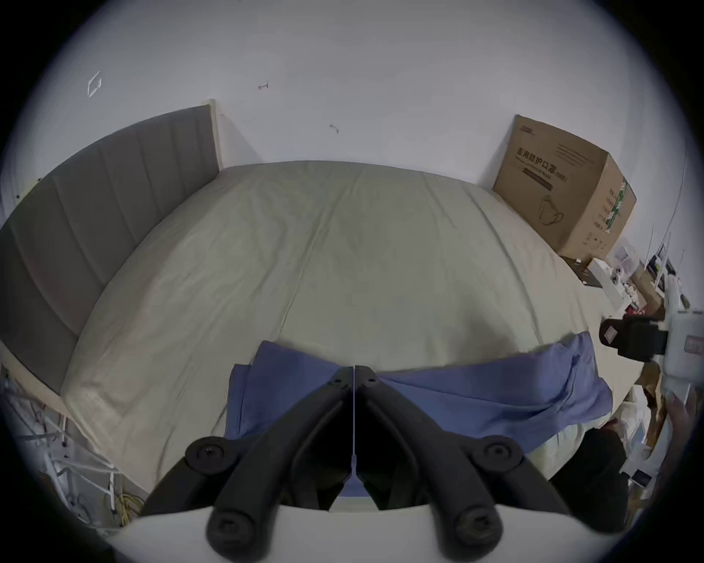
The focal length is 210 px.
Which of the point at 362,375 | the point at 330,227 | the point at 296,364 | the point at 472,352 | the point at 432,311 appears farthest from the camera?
the point at 330,227

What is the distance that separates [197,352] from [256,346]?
0.308 feet

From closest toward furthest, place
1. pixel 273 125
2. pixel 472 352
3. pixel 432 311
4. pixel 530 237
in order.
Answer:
pixel 472 352 < pixel 432 311 < pixel 530 237 < pixel 273 125

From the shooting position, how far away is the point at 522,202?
750mm

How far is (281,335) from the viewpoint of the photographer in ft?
0.890

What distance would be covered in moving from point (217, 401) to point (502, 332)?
1.463ft

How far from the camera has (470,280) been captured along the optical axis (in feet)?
1.260

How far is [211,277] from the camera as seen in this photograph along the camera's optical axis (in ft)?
1.086

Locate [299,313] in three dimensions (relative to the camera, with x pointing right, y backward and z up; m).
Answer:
(-0.078, -0.300, -0.046)

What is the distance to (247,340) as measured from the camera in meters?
0.260

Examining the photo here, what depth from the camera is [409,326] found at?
300 mm

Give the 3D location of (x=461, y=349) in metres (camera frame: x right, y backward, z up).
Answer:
(0.165, -0.277, -0.101)

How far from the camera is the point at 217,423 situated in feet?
0.582

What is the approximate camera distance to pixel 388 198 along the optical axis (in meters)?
0.612

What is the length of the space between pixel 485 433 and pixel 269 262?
43.4cm

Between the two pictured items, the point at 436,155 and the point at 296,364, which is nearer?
the point at 296,364

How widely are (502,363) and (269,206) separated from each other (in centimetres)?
62.9

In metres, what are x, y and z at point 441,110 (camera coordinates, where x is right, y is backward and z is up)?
(0.417, -0.694, 0.806)

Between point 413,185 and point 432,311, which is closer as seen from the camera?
point 432,311

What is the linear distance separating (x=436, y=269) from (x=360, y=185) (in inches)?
17.05

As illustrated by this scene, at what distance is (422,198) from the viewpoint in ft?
2.135

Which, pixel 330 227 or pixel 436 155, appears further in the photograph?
pixel 436 155

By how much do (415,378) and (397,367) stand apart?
29 mm
